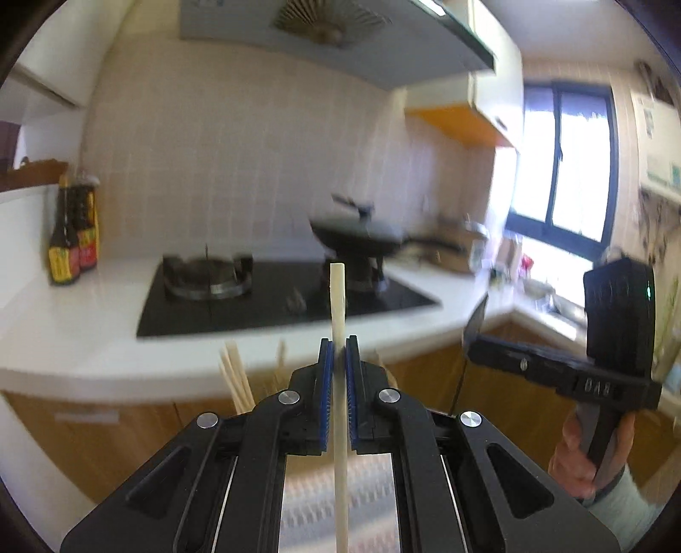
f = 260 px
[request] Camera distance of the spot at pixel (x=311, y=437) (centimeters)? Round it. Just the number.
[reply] 6
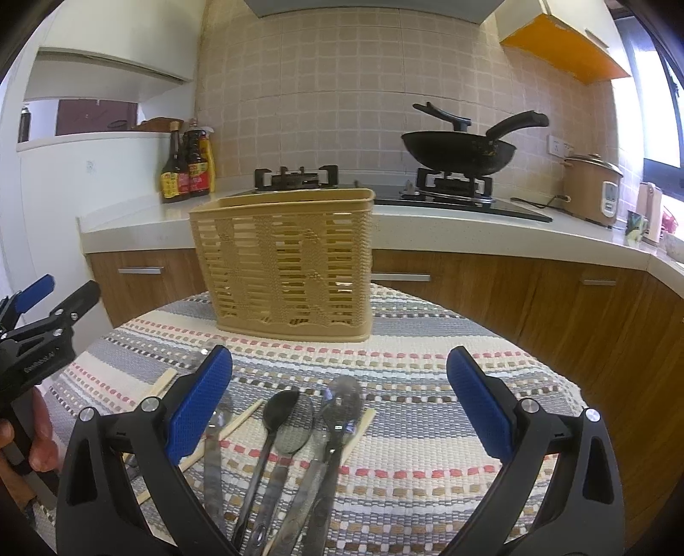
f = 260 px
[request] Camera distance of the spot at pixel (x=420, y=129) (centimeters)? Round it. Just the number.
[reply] 80
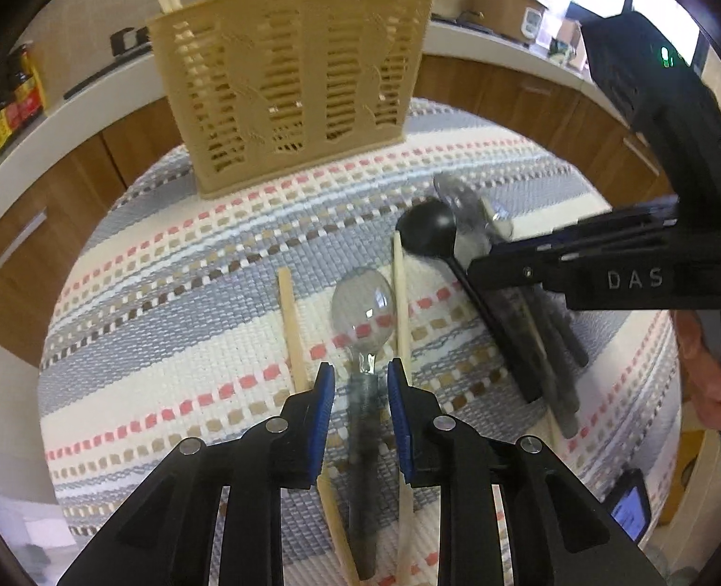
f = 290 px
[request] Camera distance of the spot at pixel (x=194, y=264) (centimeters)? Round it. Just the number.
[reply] 16
